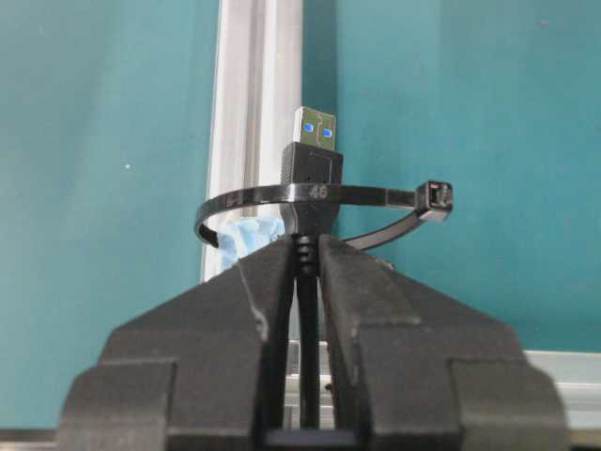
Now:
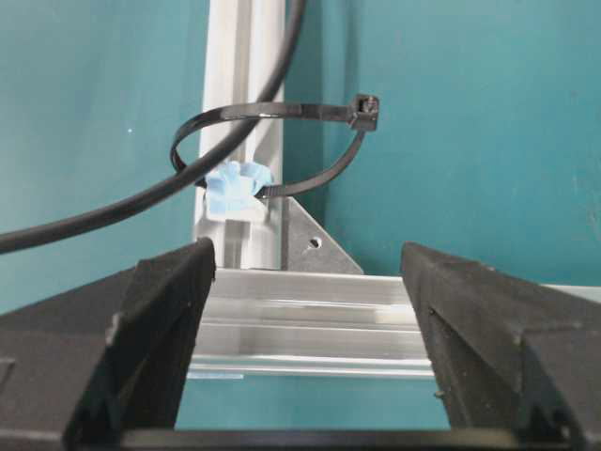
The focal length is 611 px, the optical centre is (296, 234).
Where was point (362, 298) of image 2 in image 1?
hidden
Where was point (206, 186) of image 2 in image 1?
[217, 245]
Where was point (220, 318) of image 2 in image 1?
hidden
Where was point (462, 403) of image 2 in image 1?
on the gripper
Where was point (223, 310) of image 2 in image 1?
hidden
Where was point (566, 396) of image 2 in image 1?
on the gripper
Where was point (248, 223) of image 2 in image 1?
hidden
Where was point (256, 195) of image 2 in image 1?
hidden
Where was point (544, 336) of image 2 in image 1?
on the gripper
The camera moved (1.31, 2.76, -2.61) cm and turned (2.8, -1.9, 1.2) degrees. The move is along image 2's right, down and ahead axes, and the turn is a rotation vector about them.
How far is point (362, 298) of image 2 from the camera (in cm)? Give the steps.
Match in image 1: hidden, so can't triangulate
Depth ≈ 20.1 cm
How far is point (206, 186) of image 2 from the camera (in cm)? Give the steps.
Match in image 1: (217, 245)
Lens distortion: small
With the camera's turn undone = (217, 245) rotated by (-2.8, 1.9, -1.2) degrees = (238, 276)
Parallax in y = 276 - 186 = 90 px
Pixels from centre = 276 - 234 = 42 px
Depth = (focal length * move down - pixels from centre * move ahead) / parallax = (611 * 2.76 - 42 * (-2.61)) / 90 = (1686.36 - (-109.62)) / 90 = 1795.98 / 90 = 20.0 cm
